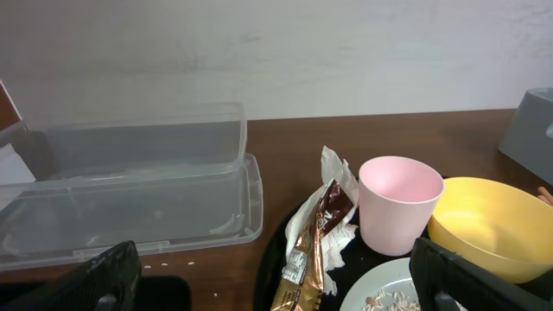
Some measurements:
Depth of the foil wrapper at (313, 246) from the viewer?
[1] 10.4 inches
[2] 5.2 inches
1
how much further is the spot at pixel (505, 47) than the napkin at (333, 169) from the cam
[1] 5.8 inches
[2] 25.9 inches
[3] 15.8 inches
[4] 9.6 inches
4
distance camera the spot at pixel (149, 138)
[1] 17.4 inches
[2] 176.5 inches
[3] 37.7 inches
[4] 81.5 inches
1
i need the depth for the spot at pixel (77, 15)
[1] 13.3 inches
[2] 8.6 inches
[3] 20.4 inches
[4] 31.4 inches
3
